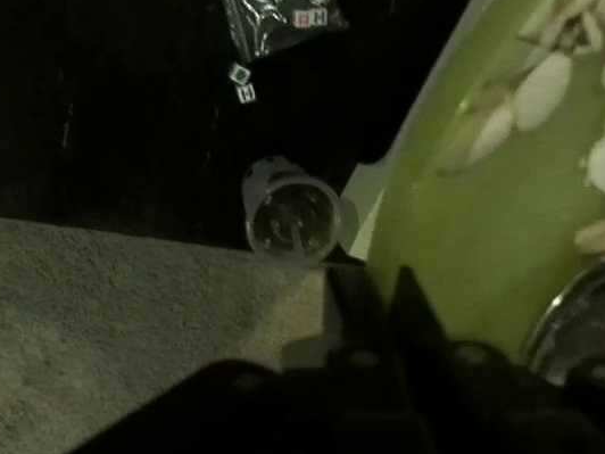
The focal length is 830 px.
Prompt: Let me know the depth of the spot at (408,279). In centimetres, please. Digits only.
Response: 16.1

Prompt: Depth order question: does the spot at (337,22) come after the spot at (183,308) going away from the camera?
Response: no

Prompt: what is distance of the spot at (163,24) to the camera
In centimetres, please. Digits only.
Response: 83.6

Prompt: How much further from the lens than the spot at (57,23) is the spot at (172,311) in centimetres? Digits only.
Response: 62.5

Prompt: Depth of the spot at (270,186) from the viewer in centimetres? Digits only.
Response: 76.4

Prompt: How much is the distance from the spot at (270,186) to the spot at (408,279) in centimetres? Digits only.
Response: 60.7

